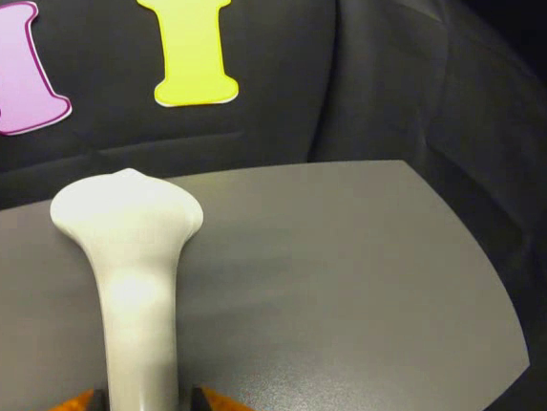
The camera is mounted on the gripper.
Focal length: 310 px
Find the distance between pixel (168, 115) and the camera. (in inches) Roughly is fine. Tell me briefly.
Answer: That's 23 inches.
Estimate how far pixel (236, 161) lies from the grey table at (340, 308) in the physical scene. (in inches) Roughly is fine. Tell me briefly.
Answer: roughly 23 inches
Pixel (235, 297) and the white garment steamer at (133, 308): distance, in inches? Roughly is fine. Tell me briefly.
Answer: 3 inches or so.
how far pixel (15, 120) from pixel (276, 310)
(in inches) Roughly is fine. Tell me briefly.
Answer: 23 inches or so.
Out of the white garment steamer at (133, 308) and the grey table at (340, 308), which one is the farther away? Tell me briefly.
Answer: That would be the grey table.
